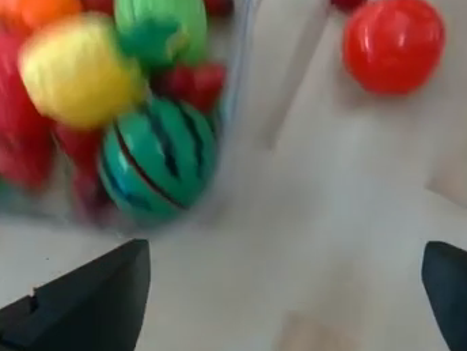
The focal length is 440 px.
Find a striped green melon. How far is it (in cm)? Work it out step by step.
Pixel: (158, 157)
Opposite edges: (106, 190), (213, 128)
Span in the image = sqrt((213 - 106)**2 + (190 - 128)**2) = 124 px
True span ~ 6.0 cm
Distance from the camera = focal length * true span / span in the image = 440 * 6.0 / 124 = 21.3 cm
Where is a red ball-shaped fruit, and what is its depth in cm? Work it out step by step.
Pixel: (394, 30)
Opposite edges: (342, 44), (444, 44)
Span in the image = 444 - 342 = 102 px
True span ~ 5.2 cm
Distance from the camera = focal length * true span / span in the image = 440 * 5.2 / 102 = 22.4 cm
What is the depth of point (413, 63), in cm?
22.4
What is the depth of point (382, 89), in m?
0.238
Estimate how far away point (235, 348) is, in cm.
24.6
